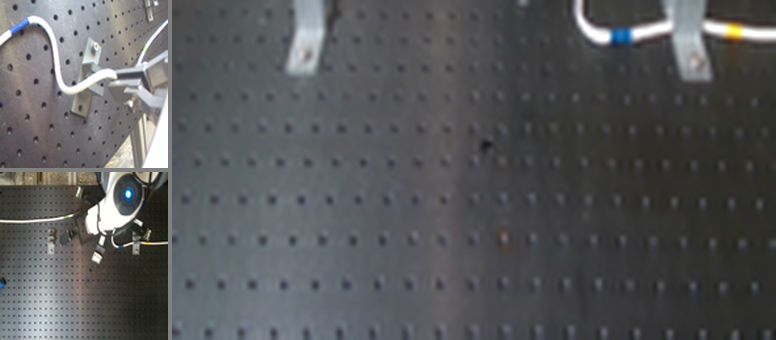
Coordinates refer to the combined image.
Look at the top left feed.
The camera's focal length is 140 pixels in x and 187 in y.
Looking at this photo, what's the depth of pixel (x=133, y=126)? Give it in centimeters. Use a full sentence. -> In this image, the depth of pixel (x=133, y=126) is roughly 30 cm.
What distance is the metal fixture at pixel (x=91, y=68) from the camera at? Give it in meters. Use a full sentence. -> The estimated depth of the metal fixture at pixel (x=91, y=68) from the camera is 0.18 m.
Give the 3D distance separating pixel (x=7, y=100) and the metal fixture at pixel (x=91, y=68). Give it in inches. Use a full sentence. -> A straight line from pixel (x=7, y=100) to the metal fixture at pixel (x=91, y=68) would be 4 in long.
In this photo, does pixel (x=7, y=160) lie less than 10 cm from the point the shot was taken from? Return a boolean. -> False
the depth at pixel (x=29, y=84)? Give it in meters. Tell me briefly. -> Looking through the camera, pixel (x=29, y=84) is about 0.16 m away.
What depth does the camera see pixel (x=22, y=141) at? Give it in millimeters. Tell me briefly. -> Looking through the camera, pixel (x=22, y=141) is about 156 mm away.
